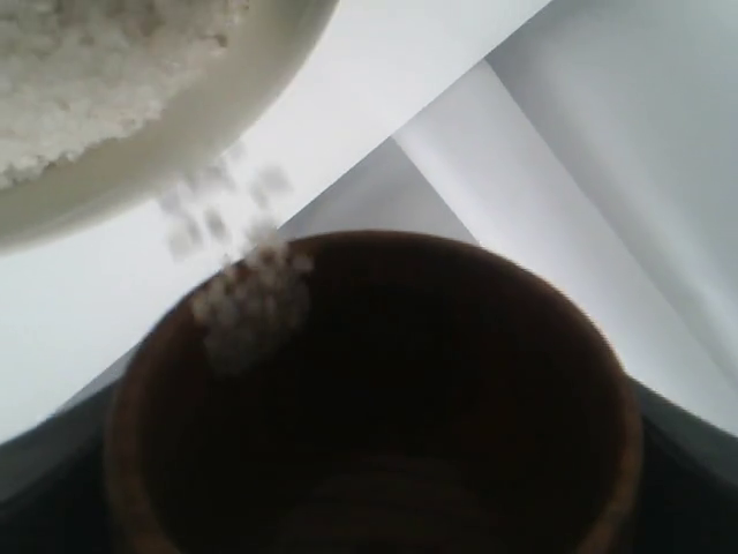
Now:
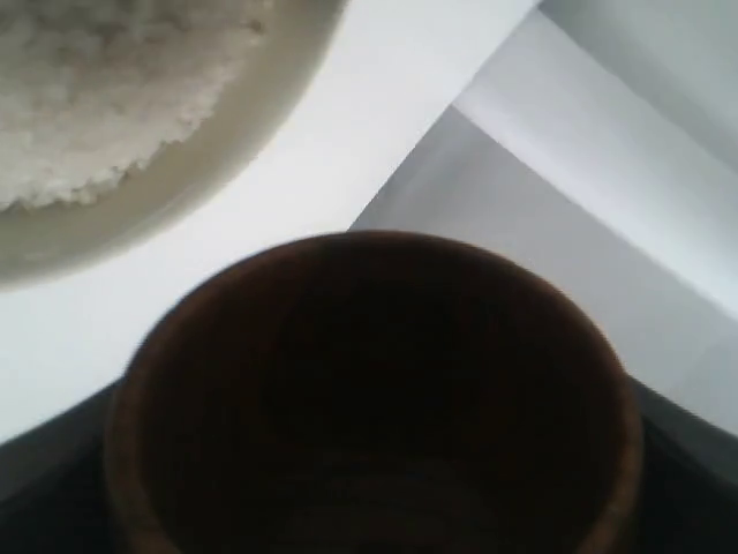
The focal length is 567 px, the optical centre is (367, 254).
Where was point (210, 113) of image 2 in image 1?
[158, 115]
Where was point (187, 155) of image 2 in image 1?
[125, 153]
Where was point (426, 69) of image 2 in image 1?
[373, 98]
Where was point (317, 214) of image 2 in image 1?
[241, 219]
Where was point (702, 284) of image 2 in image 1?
hidden
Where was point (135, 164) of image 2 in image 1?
[64, 155]
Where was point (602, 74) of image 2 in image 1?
[532, 134]
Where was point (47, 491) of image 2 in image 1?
on the gripper
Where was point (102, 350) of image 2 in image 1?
out of view
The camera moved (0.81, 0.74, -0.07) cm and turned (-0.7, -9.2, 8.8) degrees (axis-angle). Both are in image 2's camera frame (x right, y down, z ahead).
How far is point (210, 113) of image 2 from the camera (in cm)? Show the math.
Same point in image 1: (158, 115)
Lens distortion: small
With the camera's turn undone = (158, 115) rotated by (0.7, 9.2, -8.8) degrees = (238, 140)
Parallax in x = 238 − 210 = 28 px
Pixels from centre = 238 − 367 = -129 px
Depth = (focal length × move right − pixels from centre × move ahead) / parallax = (567 × 0.81 − (-129) × (-0.07)) / 28 = (459.27 − 9.03) / 28 = 450.24 / 28 = 16.1 cm
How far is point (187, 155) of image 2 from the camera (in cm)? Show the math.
Same point in image 1: (125, 153)
Lens distortion: small
With the camera's turn undone = (125, 153) rotated by (0.7, 9.2, -8.8) degrees = (214, 181)
Parallax in x = 214 − 187 = 27 px
Pixels from centre = 214 − 367 = -153 px
Depth = (focal length × move right − pixels from centre × move ahead) / parallax = (567 × 0.81 − (-153) × (-0.07)) / 27 = (459.27 − 10.71) / 27 = 448.56 / 27 = 16.6 cm
